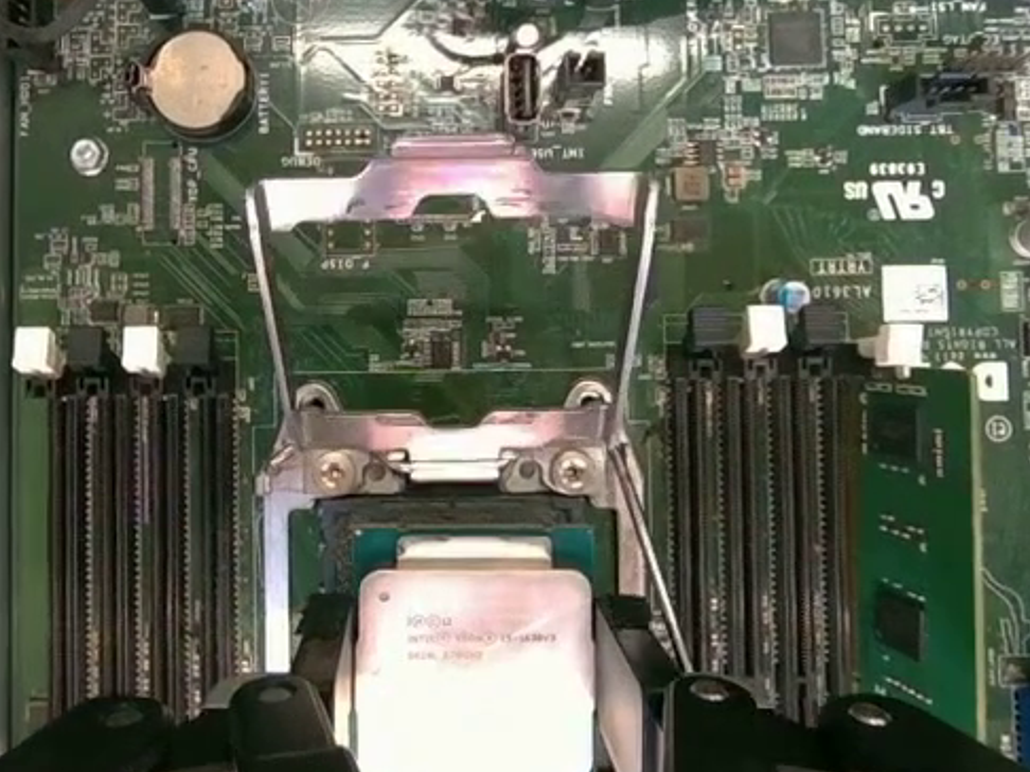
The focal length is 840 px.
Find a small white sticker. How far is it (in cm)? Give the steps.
Position in the image: (910, 289)
Endpoints: (882, 293), (946, 293)
Apparent size = 946 - 882 = 64 px
Real size ≈ 1.3 cm
Depth = focal length × real size / apparent size = 840 × 1.3 / 64 = 17.1 cm
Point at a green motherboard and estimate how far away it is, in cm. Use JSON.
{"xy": [867, 136], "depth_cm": 17.0}
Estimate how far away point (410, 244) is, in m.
0.17
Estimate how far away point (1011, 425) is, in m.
0.17
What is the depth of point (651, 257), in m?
0.17
